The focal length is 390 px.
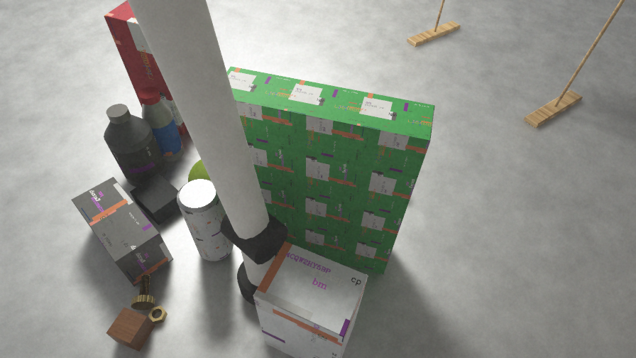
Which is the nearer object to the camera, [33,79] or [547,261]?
[547,261]

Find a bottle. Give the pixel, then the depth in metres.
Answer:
(161, 123), 0.631 metres

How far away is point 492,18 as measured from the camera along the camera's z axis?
3.459ft

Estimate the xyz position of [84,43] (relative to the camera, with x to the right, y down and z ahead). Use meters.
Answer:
(-0.557, -0.322, 0.926)

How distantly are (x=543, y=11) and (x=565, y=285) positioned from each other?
2.810 feet

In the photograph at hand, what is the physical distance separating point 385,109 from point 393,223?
15.0 cm

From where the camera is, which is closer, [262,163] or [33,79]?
[262,163]

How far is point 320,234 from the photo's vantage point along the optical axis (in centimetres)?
53.0

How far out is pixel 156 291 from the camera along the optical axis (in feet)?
1.78

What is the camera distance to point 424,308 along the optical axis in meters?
0.54

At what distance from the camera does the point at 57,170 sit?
67.7 centimetres

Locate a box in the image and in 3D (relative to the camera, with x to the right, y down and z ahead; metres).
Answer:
(123, 230), at (-0.259, 0.069, 0.519)

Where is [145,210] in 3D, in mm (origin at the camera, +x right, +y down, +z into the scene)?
(-275, 50, 618)

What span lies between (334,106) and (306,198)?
0.447 feet

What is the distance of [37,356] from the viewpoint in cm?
48.6

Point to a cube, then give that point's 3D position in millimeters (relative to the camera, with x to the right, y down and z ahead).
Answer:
(130, 329), at (-229, 184, 476)

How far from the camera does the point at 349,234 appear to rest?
51.1 centimetres

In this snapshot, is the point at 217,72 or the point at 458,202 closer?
the point at 217,72

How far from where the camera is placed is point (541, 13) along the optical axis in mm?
1082

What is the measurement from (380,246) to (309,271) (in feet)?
0.47
